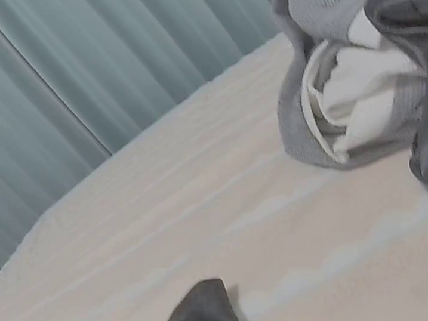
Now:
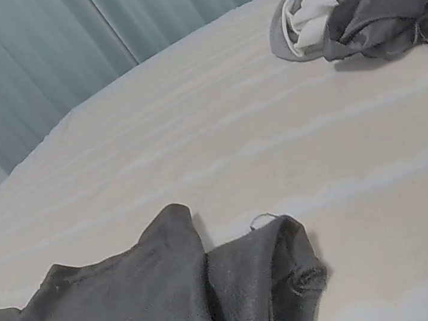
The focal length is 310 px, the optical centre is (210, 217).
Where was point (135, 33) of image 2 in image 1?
[104, 123]
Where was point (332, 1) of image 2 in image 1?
[405, 65]
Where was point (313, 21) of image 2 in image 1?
[367, 101]
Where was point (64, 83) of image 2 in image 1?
[37, 181]
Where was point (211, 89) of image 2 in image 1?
[199, 217]
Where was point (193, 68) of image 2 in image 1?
[169, 171]
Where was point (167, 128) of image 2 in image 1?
[142, 293]
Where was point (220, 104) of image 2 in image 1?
[221, 258]
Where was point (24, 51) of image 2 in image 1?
out of view
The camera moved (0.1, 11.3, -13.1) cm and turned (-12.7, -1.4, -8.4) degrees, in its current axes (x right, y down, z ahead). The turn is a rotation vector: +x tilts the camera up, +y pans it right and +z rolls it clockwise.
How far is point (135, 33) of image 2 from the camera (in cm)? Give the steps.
In image 1: (104, 123)
Lens distortion: too large to triangulate
Estimated depth: about 143.4 cm
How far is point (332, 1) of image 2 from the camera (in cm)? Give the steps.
In image 1: (405, 65)
Lens distortion: too large to triangulate
Estimated depth: about 24.3 cm
